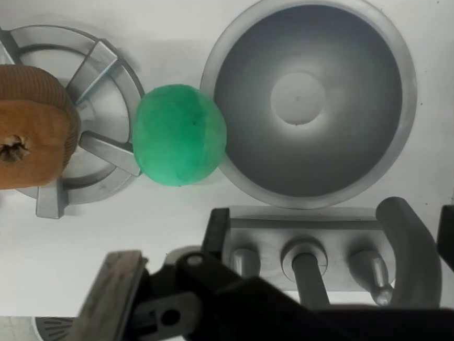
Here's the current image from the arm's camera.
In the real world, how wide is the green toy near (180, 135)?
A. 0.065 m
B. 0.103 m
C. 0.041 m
A. 0.065 m
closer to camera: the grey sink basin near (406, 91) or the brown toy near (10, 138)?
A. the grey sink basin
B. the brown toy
B. the brown toy
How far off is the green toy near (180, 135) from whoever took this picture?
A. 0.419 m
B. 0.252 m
B. 0.252 m
